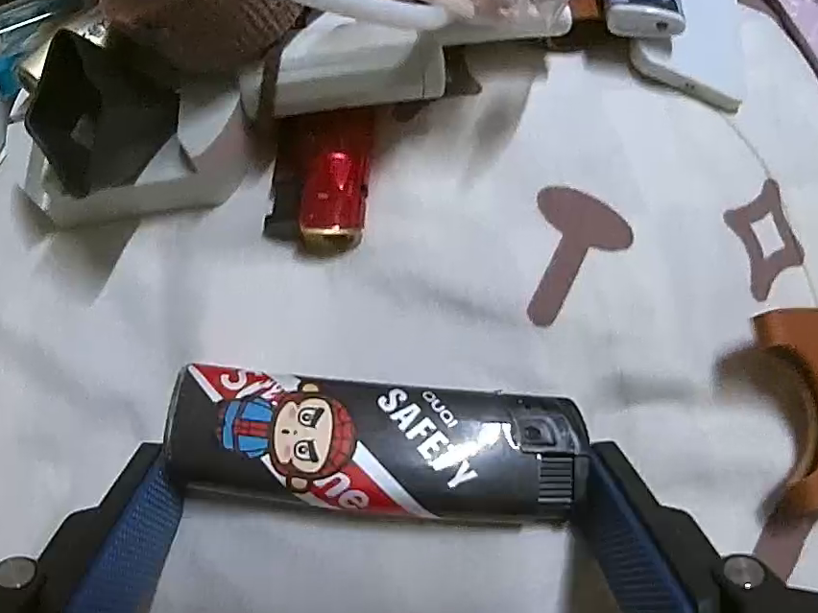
- From the camera's view, can you rule out the white phone being to the right of the white block at pixel (349,70)?
- No.
- If the wrist camera were aimed at the black lighter at pixel (378,450), which way should it pan to aim at the white phone, left or right?
- Right.
- Counting pixel rows from the top of the image, which of the black lighter at pixel (378,450) or the white block at pixel (349,70) has the higher row index?
- The black lighter.
